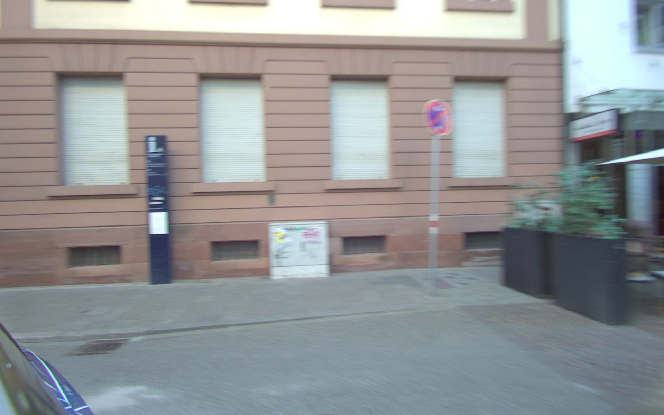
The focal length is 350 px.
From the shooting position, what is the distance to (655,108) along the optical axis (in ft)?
26.2

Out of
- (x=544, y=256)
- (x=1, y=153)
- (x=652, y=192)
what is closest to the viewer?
(x=544, y=256)

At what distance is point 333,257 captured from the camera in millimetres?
7114

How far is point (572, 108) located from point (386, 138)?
4.32 meters

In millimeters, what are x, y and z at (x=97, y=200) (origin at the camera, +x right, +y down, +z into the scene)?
(-4469, -113, 6728)

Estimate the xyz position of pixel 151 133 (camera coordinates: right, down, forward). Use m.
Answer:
(-3.44, -1.40, 6.79)

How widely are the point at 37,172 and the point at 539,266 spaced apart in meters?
8.95

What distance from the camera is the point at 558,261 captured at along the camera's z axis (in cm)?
498

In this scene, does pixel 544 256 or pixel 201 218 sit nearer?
pixel 544 256

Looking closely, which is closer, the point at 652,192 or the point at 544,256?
the point at 544,256

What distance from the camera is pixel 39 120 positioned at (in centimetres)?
664

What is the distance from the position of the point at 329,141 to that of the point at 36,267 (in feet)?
20.0

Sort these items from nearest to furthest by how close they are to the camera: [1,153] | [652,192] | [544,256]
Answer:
[544,256]
[1,153]
[652,192]

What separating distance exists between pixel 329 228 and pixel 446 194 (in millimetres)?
2643

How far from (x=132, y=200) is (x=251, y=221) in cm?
234

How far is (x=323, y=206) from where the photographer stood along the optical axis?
717 centimetres

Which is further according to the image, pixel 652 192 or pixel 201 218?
pixel 652 192

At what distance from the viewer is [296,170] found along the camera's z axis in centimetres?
708

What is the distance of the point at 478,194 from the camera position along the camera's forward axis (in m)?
7.48

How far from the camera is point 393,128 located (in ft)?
23.9

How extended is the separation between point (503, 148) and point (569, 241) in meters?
3.74

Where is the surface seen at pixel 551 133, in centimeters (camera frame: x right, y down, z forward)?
(498, -157, 765)

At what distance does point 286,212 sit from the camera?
7080 millimetres
